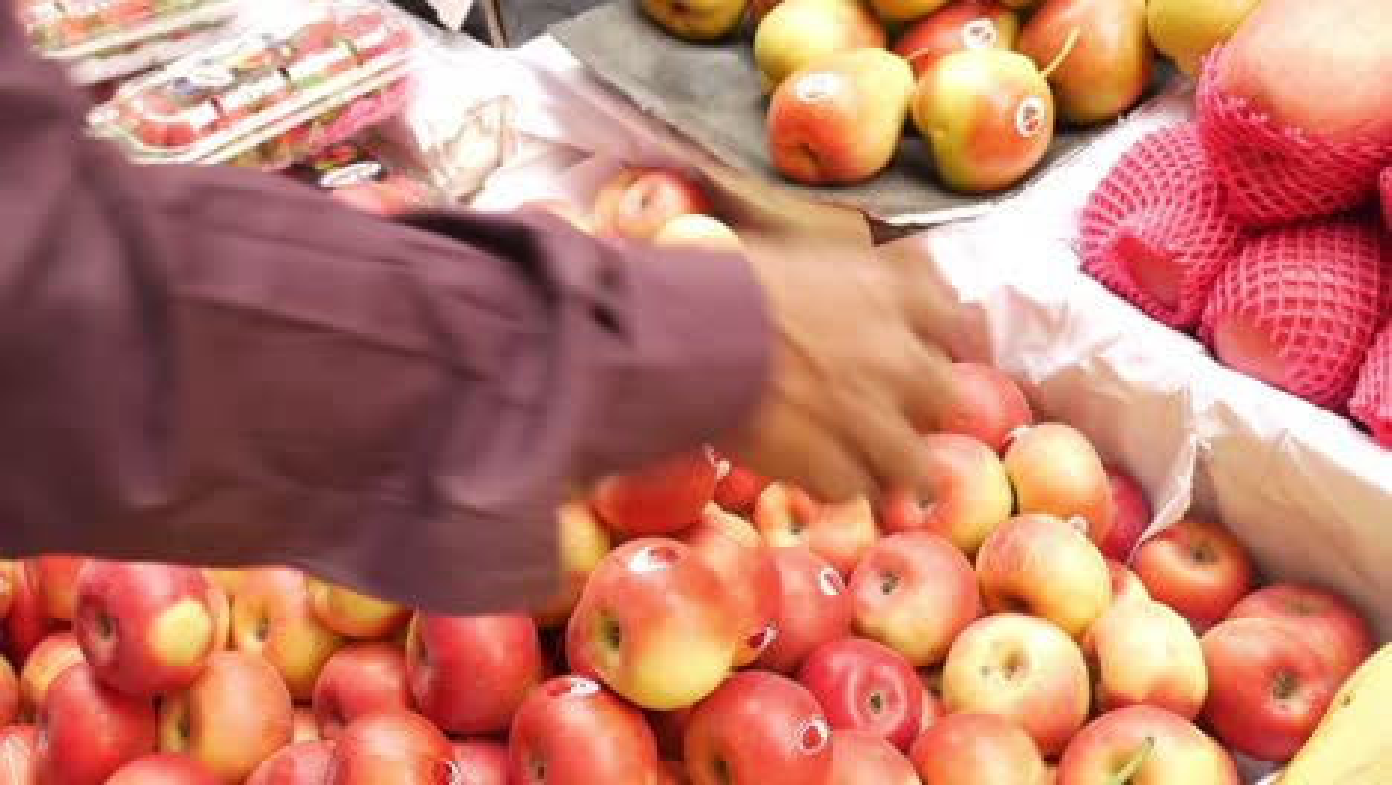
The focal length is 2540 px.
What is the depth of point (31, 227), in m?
0.784
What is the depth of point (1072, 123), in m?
1.519
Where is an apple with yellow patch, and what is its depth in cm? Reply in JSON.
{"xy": [144, 622], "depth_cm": 116.8}
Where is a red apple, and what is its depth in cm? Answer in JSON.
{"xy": [655, 625], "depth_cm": 111.7}
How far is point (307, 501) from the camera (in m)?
0.845
